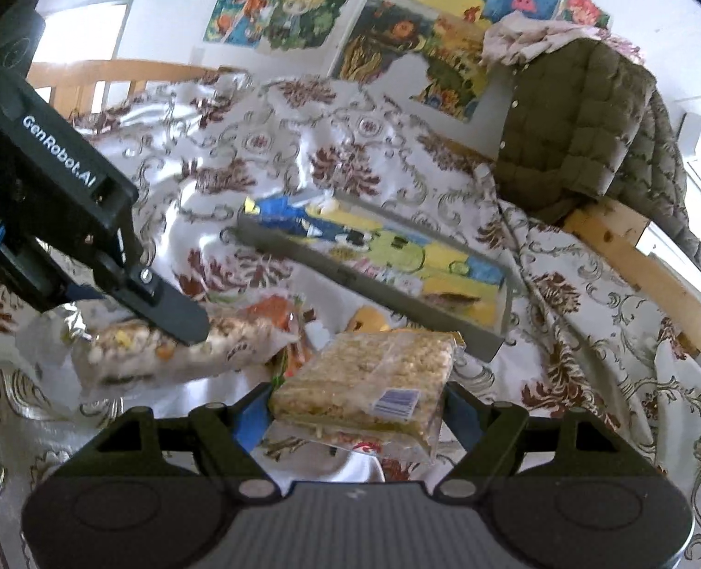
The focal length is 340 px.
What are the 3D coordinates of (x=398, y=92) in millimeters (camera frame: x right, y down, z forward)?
(165, -686, 1076)

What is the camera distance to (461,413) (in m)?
0.108

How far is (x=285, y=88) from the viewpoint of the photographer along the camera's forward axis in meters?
0.785

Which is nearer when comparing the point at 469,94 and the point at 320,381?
the point at 320,381

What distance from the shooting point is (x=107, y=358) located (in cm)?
9.9

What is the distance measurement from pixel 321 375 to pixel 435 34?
4.190ft

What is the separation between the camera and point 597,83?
1.915ft

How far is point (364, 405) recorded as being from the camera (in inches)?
4.42

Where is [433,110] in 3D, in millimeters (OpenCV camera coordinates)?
(292, -628, 1094)

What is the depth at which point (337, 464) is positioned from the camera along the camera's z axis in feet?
0.590

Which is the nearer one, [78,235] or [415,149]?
[78,235]

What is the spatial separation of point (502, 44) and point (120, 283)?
122.5 cm

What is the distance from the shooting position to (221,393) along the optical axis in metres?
0.217

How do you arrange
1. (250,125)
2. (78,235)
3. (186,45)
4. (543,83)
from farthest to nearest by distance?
1. (186,45)
2. (543,83)
3. (250,125)
4. (78,235)

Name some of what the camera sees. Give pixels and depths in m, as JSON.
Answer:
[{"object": "grey tray", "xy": [354, 276], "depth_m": 0.366}, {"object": "nut bar packet", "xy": [169, 355], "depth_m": 0.126}, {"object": "wooden chair", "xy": [632, 244], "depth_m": 0.516}, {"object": "green quilted jacket", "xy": [576, 123], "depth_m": 0.657}]

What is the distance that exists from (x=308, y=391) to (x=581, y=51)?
1063mm

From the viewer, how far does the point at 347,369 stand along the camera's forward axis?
0.136 m

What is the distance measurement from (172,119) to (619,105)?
3.248ft
